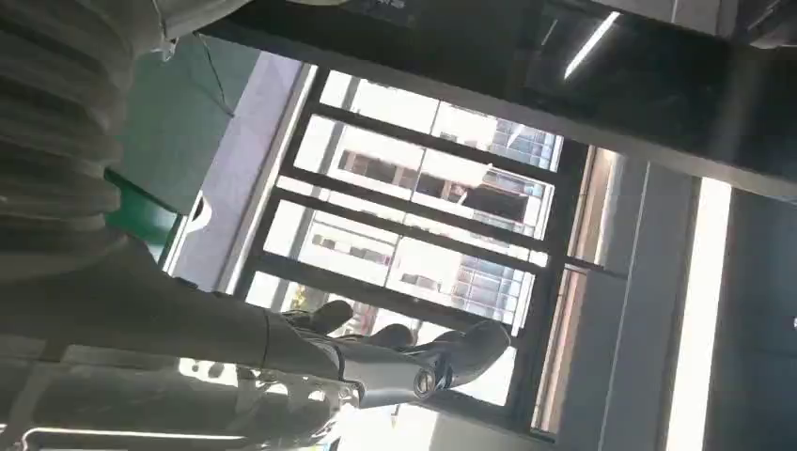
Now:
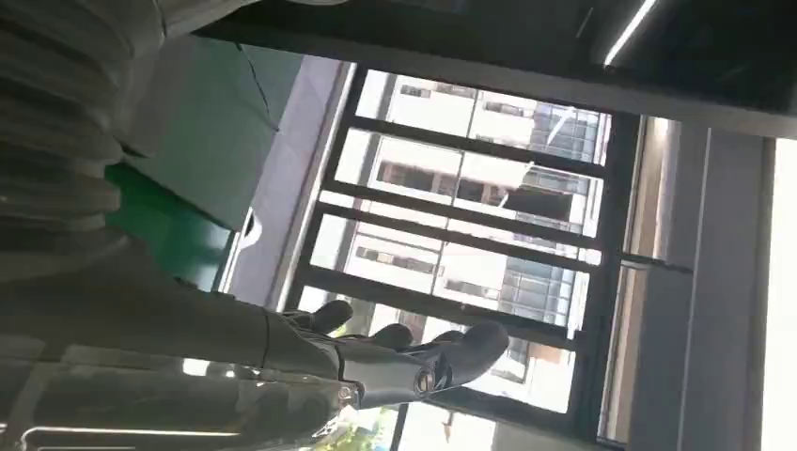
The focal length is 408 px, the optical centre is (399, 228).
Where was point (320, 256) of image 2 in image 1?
[275, 243]
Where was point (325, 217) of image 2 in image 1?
[282, 203]
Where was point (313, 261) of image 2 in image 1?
[267, 247]
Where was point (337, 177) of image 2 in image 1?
[297, 163]
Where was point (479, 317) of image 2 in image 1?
[433, 311]
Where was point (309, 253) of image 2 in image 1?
[263, 238]
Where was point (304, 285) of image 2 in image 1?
[256, 271]
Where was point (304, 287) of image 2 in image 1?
[256, 273]
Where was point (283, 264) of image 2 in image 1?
[234, 249]
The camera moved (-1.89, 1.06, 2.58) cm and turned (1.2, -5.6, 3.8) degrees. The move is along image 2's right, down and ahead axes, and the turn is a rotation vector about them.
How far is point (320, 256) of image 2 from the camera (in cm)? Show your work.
In image 1: (275, 243)
Lens distortion: small
With the camera's turn undone = (275, 243) rotated by (-1.2, 5.6, -3.8) degrees = (319, 258)
Disparity in y = 258 - 256 = 2 px, too small to triangulate
Estimated depth ≈ 331.0 cm
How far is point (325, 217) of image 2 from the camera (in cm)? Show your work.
In image 1: (282, 203)
Lens distortion: small
With the camera's turn undone = (282, 203) rotated by (-1.2, 5.6, -3.8) degrees = (323, 218)
Disparity in x = 323 - 325 = -2 px, too small to triangulate
Estimated depth ≈ 338.5 cm
